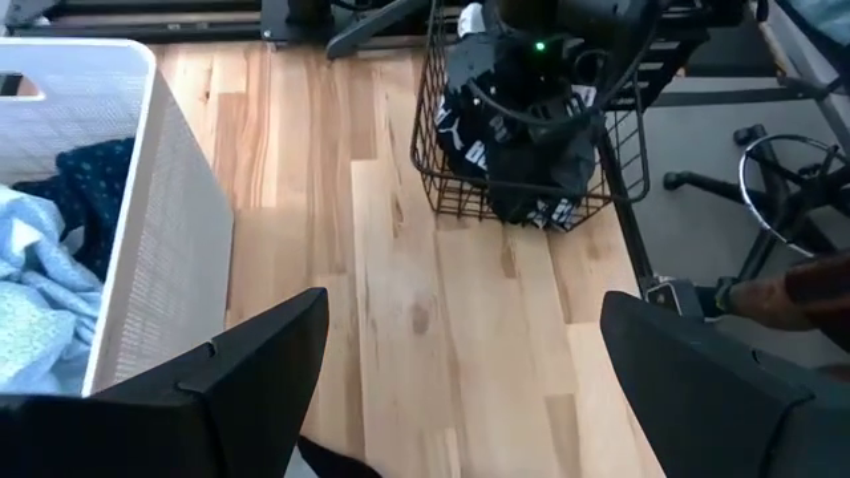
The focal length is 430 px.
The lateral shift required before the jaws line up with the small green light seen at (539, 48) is 8.8cm right.
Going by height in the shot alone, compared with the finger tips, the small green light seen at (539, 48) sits higher.
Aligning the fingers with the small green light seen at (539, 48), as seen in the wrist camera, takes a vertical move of 8.8cm up.
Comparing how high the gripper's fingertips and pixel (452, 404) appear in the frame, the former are higher.
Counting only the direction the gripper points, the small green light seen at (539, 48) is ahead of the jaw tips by 32.1cm.
